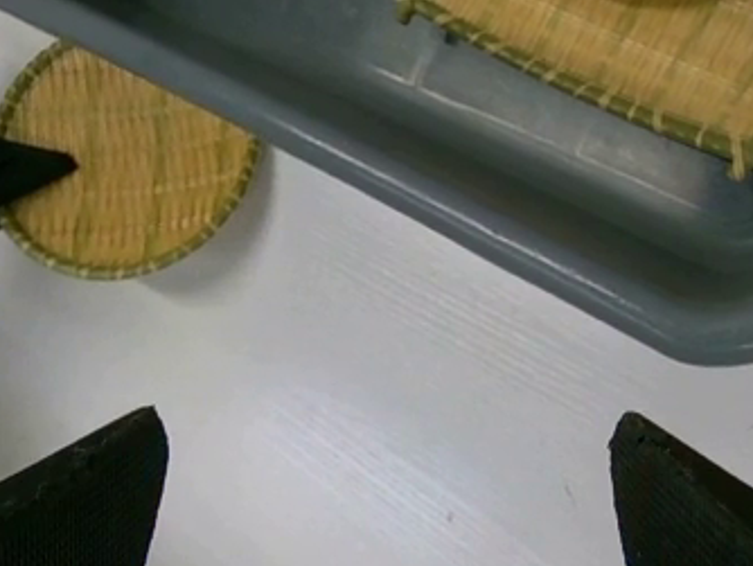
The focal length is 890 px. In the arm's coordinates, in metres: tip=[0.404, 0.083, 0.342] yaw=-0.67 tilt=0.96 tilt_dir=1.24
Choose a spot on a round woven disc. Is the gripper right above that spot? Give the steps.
Round woven disc: pixel (163, 174)
Spot straight below the gripper: (692, 359)
Gap right in the picture ~ -0.316 m
Gap up in the picture ~ 0.112 m
Picture right, in the arm's axes = (cos(yaw), sin(yaw)) = (cos(-0.67), sin(-0.67)) = (0.784, -0.621)
Picture up, in the arm's axes = (-sin(yaw), cos(yaw)) = (0.621, 0.784)
Move = gap right * picture right + gap up * picture up = -0.316 * (0.784, -0.621) + 0.112 * (0.621, 0.784) = (-0.178, 0.284) m
New position = tip + move = (0.404, 0.083) + (-0.178, 0.284) = (0.226, 0.367) m
Length of the move = sqrt((-0.178)**2 + 0.284**2) = 0.335 m
Lined up (within 0.02 m)? 0.335 >= 0.02, so no
